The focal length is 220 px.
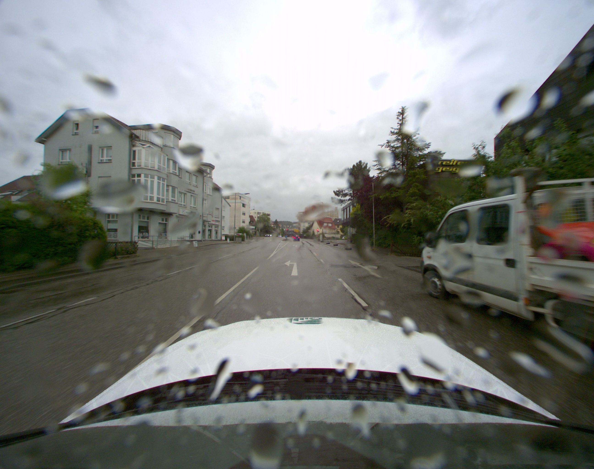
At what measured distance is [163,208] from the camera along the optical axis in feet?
70.6

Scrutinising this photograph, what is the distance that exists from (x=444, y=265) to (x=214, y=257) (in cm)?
1332

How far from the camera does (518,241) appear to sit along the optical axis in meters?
3.18

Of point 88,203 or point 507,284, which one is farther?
point 88,203

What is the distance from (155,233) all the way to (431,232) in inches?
998

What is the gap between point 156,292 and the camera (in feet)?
19.3

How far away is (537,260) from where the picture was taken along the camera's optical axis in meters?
2.92

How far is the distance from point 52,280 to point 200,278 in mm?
4932

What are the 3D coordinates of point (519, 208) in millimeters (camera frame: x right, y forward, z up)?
(3047, 3106, 339)

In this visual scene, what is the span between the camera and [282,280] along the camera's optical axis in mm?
7279

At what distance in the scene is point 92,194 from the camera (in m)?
15.8

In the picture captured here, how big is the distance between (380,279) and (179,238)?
2602 centimetres

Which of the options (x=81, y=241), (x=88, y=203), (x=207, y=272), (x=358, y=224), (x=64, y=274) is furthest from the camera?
(x=358, y=224)

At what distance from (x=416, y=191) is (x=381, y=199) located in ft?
16.8

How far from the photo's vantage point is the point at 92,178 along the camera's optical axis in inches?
804

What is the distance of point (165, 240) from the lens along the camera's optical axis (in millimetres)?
24332

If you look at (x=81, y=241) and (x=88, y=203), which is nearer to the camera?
(x=81, y=241)

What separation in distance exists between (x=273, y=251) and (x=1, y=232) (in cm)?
1429

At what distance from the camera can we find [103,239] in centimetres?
1150

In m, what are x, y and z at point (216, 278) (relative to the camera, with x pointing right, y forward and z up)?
(-3.00, 7.92, -1.58)

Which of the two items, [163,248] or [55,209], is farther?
[163,248]

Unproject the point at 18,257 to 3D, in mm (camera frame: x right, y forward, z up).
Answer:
(-10347, 8149, -868)

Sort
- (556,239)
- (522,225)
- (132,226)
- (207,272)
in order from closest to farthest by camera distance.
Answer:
(556,239) < (522,225) < (207,272) < (132,226)
